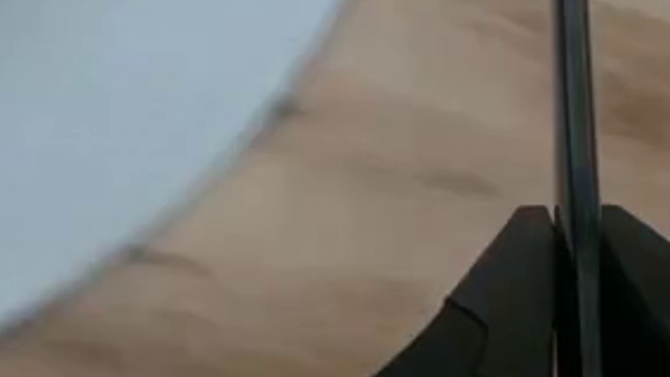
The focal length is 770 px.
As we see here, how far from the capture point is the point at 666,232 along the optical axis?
202mm

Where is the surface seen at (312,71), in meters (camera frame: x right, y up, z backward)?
(-0.005, 0.032, -0.210)

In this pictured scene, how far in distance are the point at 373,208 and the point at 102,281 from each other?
6.7 cm

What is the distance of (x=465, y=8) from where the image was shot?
0.213m

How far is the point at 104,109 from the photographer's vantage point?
8.13 inches

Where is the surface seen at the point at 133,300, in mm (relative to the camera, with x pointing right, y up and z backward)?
(-47, -26, -202)

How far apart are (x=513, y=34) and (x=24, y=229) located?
0.439 ft

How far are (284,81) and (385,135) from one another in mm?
30

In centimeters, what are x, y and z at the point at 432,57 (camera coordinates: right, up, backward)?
(2.7, 3.7, -21.1)

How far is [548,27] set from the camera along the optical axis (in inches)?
8.33

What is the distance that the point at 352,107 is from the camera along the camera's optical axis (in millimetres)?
209

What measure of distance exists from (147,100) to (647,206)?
0.448 ft

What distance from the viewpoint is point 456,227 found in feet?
0.667

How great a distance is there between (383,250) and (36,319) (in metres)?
0.083

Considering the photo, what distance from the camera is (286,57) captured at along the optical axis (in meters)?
0.208

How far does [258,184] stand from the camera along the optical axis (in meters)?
0.206

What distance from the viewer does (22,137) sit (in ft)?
0.675
